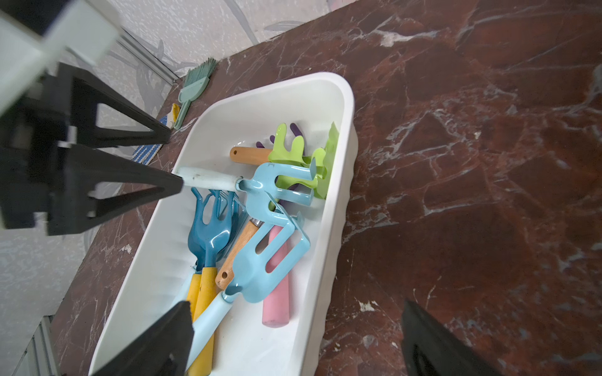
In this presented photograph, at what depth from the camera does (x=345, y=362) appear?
0.564 feet

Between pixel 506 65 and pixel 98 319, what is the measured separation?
687 mm

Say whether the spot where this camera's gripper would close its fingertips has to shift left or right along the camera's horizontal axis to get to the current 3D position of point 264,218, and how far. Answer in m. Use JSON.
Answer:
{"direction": "left", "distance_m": 0.033}

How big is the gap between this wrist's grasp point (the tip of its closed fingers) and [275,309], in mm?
110

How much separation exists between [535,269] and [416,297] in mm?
73

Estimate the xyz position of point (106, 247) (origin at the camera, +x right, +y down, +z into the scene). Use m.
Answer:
(-0.443, 0.128, 0.499)

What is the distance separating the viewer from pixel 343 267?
19.9cm

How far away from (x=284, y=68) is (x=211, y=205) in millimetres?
253

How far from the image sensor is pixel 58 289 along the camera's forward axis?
566 mm

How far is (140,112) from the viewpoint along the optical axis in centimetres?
20.4

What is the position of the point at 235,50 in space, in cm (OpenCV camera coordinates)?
(-15.4, -33.8, 55.2)

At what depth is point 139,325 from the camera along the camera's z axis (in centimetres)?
26.7

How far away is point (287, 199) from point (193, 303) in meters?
0.162

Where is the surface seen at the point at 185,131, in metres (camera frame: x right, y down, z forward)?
(-0.255, -0.127, 0.498)

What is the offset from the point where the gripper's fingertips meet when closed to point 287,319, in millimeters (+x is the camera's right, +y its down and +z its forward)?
(-6, 58, 95)

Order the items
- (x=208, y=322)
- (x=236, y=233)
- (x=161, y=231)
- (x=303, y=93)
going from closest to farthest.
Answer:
1. (x=208, y=322)
2. (x=303, y=93)
3. (x=236, y=233)
4. (x=161, y=231)

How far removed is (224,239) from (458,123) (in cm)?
26.9

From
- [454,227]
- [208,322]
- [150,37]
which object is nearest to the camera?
[454,227]

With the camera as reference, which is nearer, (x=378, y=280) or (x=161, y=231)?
(x=378, y=280)

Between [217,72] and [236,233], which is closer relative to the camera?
[236,233]

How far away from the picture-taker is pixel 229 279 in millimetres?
238

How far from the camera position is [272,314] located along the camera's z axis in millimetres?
190

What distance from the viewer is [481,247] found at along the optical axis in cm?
15.3

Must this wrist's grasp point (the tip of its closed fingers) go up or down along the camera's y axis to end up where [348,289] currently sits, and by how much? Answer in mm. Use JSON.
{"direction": "down", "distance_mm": 33}

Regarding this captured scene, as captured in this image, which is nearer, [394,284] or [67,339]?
[394,284]

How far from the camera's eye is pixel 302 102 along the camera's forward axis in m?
0.242

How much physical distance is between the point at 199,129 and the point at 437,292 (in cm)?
32.7
